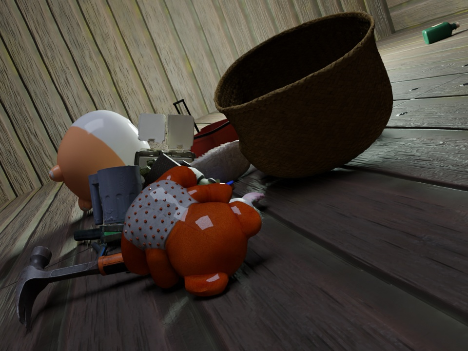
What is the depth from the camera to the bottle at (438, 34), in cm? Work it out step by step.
Opposite edges: (423, 38), (459, 24)
Actual span across the view ≈ 15.8 cm
Span in the image = sqrt((459 - 423)^2 + (38 - 24)^2) = 39 px
Focal length ≈ 450 px
Distance from the camera = focal length * actual span / span in the image = 450 * 15.8 / 39 = 182.3 cm
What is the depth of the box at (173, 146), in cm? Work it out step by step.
Opposite edges: (143, 113), (143, 188)
Actual span across the view ≈ 17.3 cm
Span in the image = 188 - 113 = 75 px
Distance from the camera = focal length * actual span / span in the image = 450 * 17.3 / 75 = 103.8 cm
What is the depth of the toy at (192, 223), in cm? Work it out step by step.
Opposite edges: (127, 210), (246, 254)
Actual span across the view ≈ 16.2 cm
Span in the image = sqrt((246 - 127)^2 + (254 - 210)^2) = 127 px
Distance from the camera = focal length * actual span / span in the image = 450 * 16.2 / 127 = 57.4 cm
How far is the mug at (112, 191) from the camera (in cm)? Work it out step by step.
Opposite edges: (115, 166), (115, 223)
Actual span across the view ≈ 11.1 cm
Span in the image = 223 - 166 = 57 px
Distance from the camera = focal length * actual span / span in the image = 450 * 11.1 / 57 = 87.6 cm
